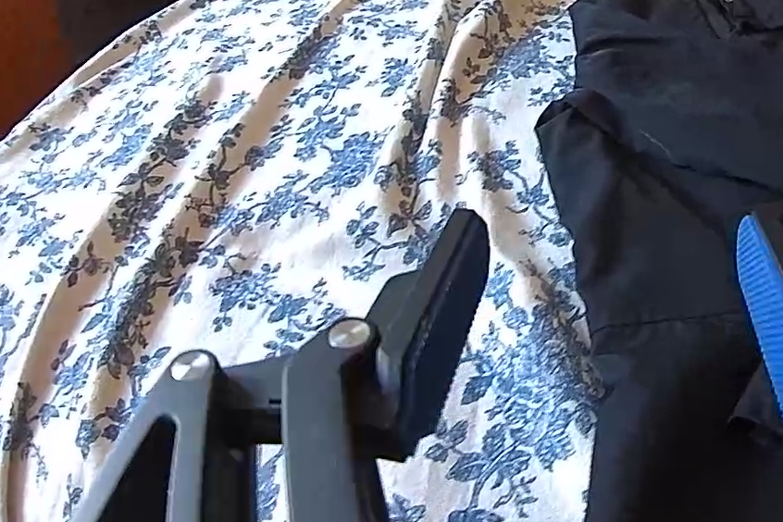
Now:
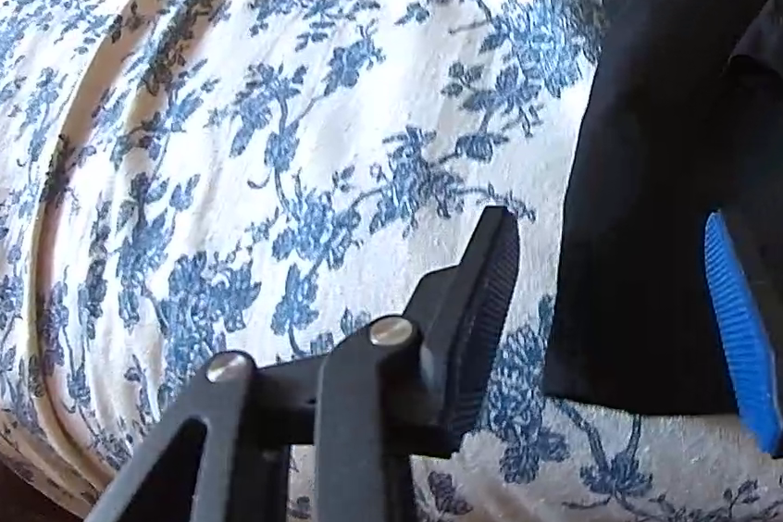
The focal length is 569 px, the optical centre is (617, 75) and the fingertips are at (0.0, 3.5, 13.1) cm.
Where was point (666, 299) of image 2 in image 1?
out of view
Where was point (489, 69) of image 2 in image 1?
[473, 427]
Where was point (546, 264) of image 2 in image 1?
out of view
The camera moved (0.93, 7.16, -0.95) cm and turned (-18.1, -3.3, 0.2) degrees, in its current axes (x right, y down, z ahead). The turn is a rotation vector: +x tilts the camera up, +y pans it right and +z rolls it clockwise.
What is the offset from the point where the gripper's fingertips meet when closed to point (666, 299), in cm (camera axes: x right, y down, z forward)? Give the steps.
Match in image 1: out of view, so can't triangulate
Depth by eye ≈ 12.8 cm
Right of the camera ≈ 1.2 cm
Down from the camera ≈ 5.3 cm
Offset = (right, down, depth) − fingertips = (1.2, 5.3, 12.8) − (0.0, 3.5, 13.1) = (1.2, 1.8, -0.3) cm
Would the fingertips close on that exact spot? maybe
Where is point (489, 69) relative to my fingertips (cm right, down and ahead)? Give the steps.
Match in image 1: (473, 427)
Lens distortion: too large to triangulate
Depth by eye ≈ 22.2 cm
Right of the camera = (x − centre x) × depth ÷ focal length = (489 − 617) × 22.2 ÷ 569 = -5.0 cm
Down from the camera = (y − centre y) × depth ÷ focal length = (69 − 75) × 22.2 ÷ 569 = -0.2 cm
Offset = (right, down, depth) − fingertips = (-5.0, -0.2, 22.2) − (0.0, 3.5, 13.1) = (-5.0, -3.7, 9.1) cm
Would the fingertips close on that exact spot? no
